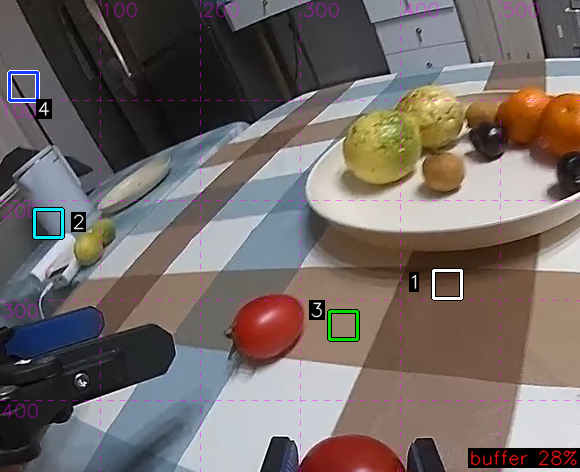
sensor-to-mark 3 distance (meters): 0.202
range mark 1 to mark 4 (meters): 3.588
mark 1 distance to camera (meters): 0.195
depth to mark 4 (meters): 2.801
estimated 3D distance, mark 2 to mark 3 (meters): 1.104
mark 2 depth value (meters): 1.068
